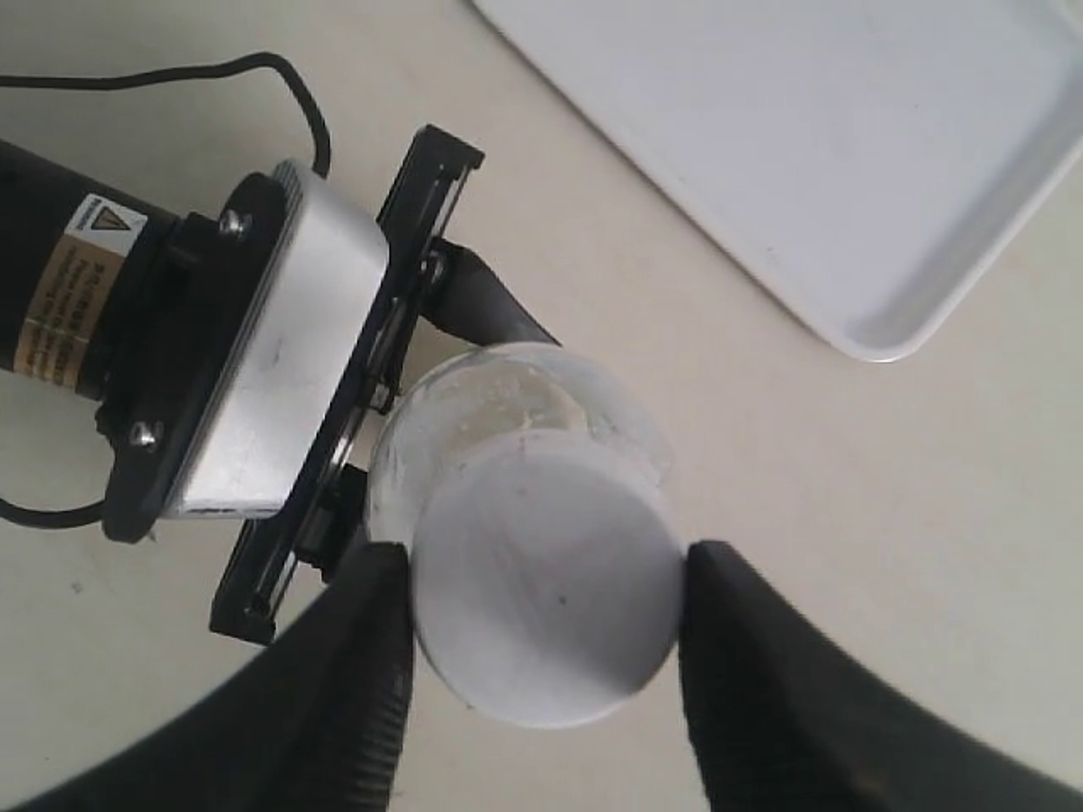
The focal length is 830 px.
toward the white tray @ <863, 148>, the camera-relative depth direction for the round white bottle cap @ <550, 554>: farther
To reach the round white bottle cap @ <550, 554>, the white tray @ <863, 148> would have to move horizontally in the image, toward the left.
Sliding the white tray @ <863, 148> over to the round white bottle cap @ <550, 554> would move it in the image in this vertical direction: down.
